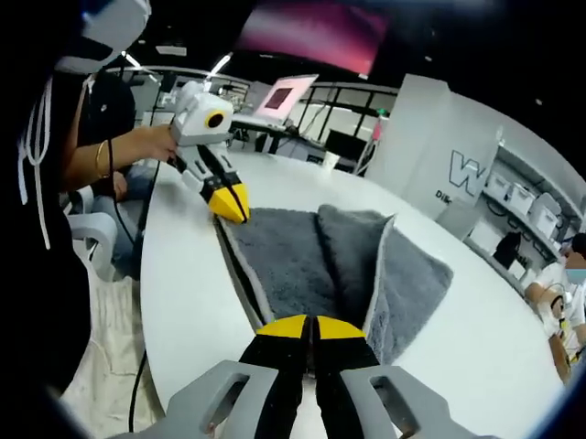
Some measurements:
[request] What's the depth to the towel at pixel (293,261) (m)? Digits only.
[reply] 0.21
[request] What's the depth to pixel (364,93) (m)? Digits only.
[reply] 3.67
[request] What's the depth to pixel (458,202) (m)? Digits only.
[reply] 1.68
